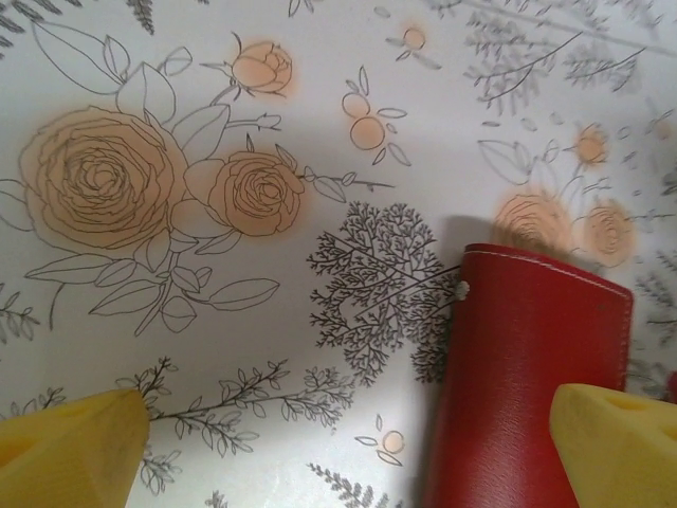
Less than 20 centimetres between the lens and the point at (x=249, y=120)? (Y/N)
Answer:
Y
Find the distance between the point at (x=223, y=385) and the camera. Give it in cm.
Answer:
11.7 centimetres
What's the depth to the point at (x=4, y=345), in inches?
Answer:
4.0 inches
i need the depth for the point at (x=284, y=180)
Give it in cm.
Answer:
12.8 centimetres
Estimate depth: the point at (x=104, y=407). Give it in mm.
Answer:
80 millimetres
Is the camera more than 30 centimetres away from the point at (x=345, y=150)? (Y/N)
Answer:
N
